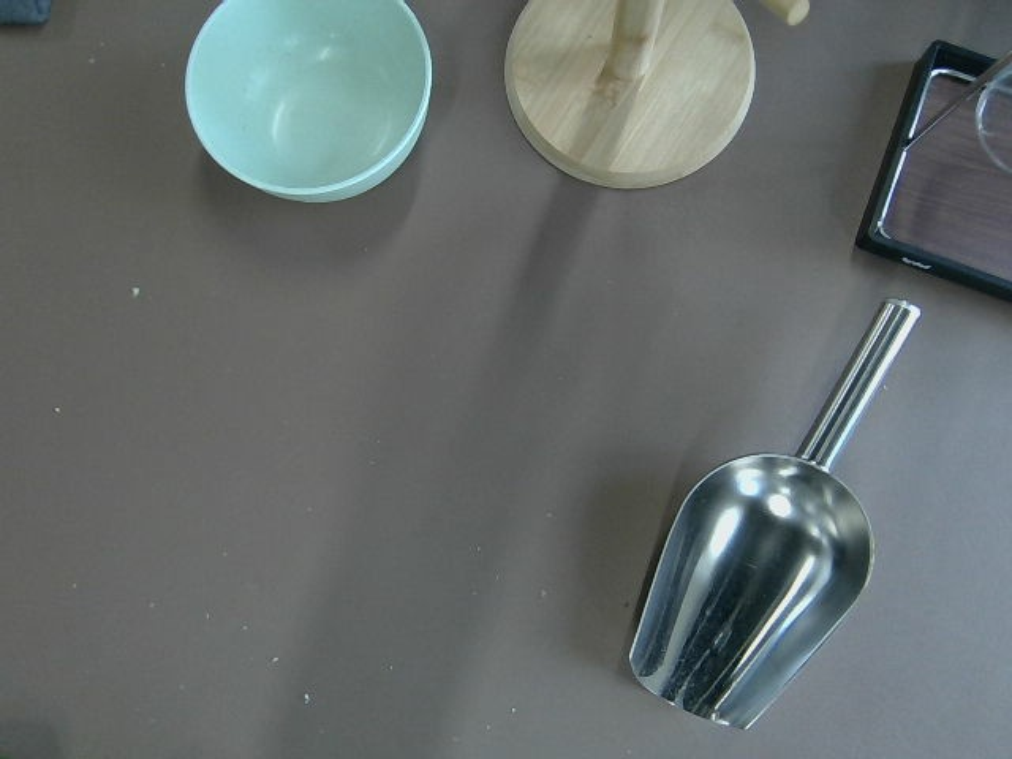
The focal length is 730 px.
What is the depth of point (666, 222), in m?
0.43
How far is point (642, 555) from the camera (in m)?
0.40
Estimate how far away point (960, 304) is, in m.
0.42
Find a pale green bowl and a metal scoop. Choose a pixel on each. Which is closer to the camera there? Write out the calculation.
Pale green bowl: at (307, 90), depth ≈ 43.8 cm
Metal scoop: at (764, 565), depth ≈ 37.6 cm
Depths: 37.6 < 43.8
Closer: metal scoop
